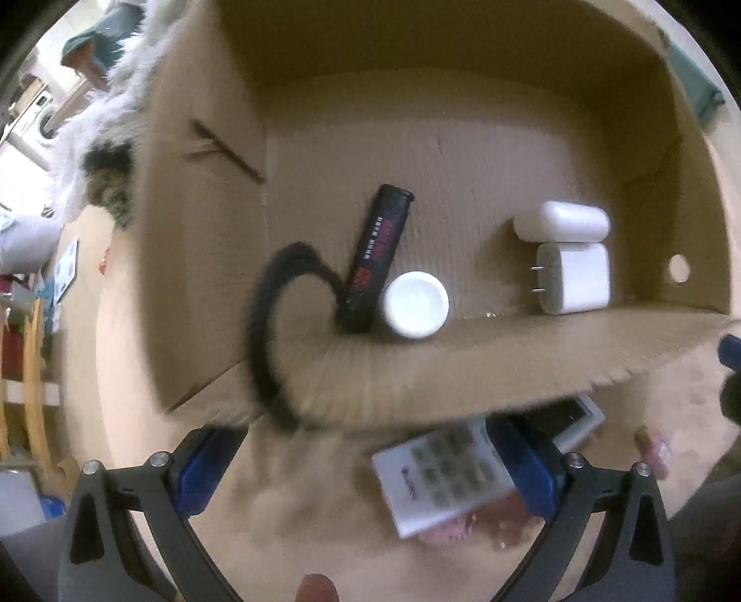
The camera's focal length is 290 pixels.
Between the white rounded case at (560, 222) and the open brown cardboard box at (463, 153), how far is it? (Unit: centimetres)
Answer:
6.6 centimeters
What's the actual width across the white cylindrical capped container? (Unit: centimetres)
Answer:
2.3 centimeters
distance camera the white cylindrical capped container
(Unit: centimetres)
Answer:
9.4 centimeters
